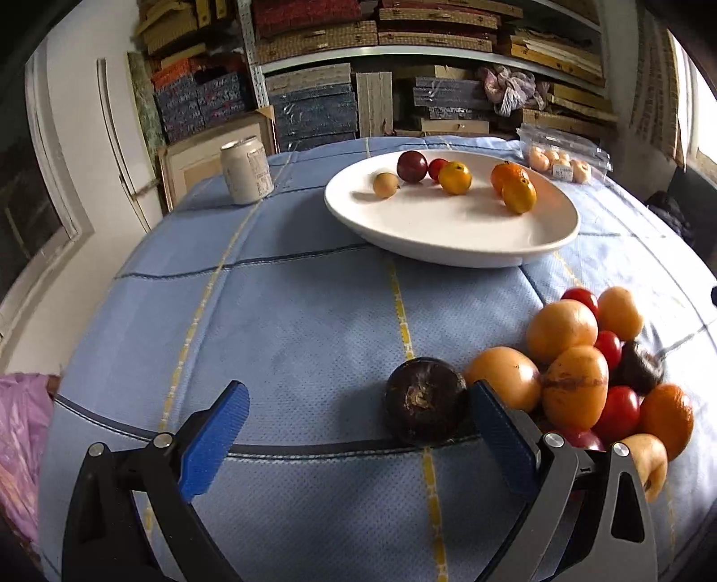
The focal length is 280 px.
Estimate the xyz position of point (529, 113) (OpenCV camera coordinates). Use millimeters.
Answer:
(788, -888, 865)

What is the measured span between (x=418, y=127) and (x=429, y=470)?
1.396 m

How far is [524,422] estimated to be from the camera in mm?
74

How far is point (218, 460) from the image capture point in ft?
0.252

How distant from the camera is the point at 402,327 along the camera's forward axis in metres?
0.172

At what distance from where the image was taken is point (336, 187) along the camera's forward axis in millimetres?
266

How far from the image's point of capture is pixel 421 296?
0.188 metres

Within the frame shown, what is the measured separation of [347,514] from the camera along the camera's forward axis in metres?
0.099

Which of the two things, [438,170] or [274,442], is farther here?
[438,170]

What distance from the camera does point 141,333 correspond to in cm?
18.8

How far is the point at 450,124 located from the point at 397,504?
55.37 inches

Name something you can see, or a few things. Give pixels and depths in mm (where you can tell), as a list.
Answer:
- pink bag (22,439)
- dark round fruit (425,405): 113 mm
- dark plum (412,166): 292 mm
- orange (507,173): 249 mm
- drink can (246,170): 309 mm
- white oval plate (448,241)

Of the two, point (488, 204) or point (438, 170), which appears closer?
point (488, 204)

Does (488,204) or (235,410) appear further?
(488,204)

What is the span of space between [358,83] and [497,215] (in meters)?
1.180

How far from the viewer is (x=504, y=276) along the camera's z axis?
194 mm

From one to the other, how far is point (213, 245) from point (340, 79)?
1171mm

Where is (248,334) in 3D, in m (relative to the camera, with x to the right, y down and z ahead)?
(-0.077, 0.020, 0.181)
